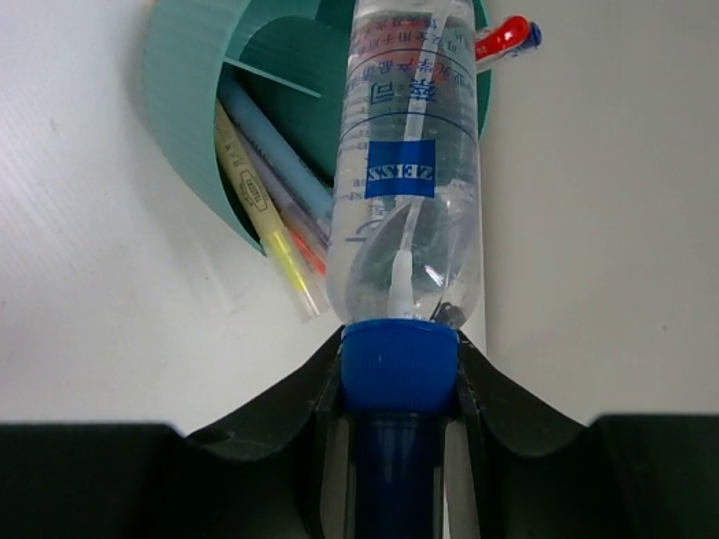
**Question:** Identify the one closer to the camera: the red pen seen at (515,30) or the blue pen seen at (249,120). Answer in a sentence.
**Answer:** Pretty sure it's the red pen.

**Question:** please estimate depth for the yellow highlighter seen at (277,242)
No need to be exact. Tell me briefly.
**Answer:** 0.22 m.

